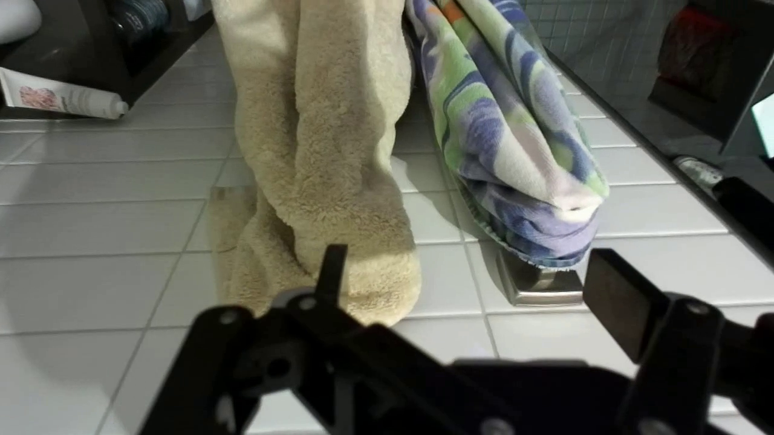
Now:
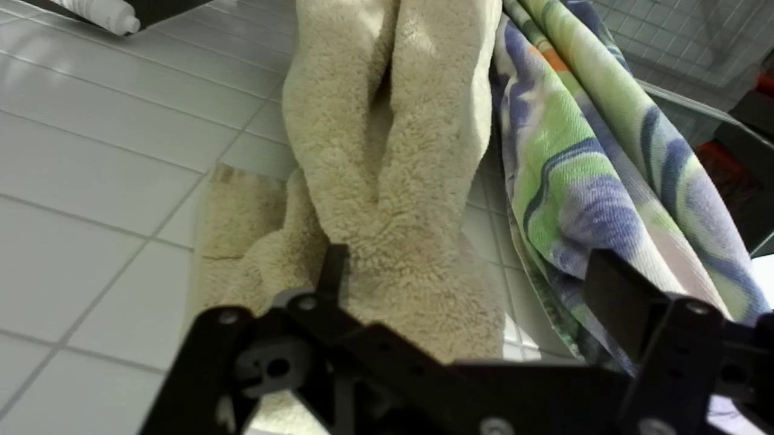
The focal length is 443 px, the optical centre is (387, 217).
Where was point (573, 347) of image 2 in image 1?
[487, 228]
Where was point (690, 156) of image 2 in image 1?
[536, 62]
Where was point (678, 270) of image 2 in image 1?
[529, 151]
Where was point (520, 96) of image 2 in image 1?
[429, 53]
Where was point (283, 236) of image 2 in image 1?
[256, 218]
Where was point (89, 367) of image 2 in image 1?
[169, 333]
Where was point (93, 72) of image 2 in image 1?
[107, 154]
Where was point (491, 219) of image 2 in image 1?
[438, 158]
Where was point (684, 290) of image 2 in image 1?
[532, 163]
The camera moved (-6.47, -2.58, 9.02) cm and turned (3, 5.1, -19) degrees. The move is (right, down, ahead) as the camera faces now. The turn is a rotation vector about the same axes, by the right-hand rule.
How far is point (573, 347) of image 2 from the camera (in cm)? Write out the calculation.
Same point in image 1: (487, 228)
Lens distortion: small
Without the rotation = (487, 228) rotated by (-3, -5.1, 19) degrees = (435, 276)
Disparity in x = 435 - 573 = -138 px
Pixels from centre = 435 - 387 = 48 px
Depth = (focal length * move right - pixels from centre * move ahead) / disparity = (443 * (-6.47) - 48 * 9.02) / (-138) = (-2866.21 - 432.96) / (-138) = -3299.17 / (-138) = 23.9 cm
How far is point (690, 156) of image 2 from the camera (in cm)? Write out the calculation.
Same point in image 1: (536, 62)
Lens distortion: small
Without the rotation = (536, 62) rotated by (-3, -5.1, 19) degrees = (529, 139)
Disparity in x = 529 - 690 = -161 px
Pixels from centre = 529 - 387 = 142 px
Depth = (focal length * move right - pixels from centre * move ahead) / disparity = (443 * (-6.47) - 142 * 9.02) / (-161) = (-2866.21 - 1280.84) / (-161) = -4147.05 / (-161) = 25.8 cm
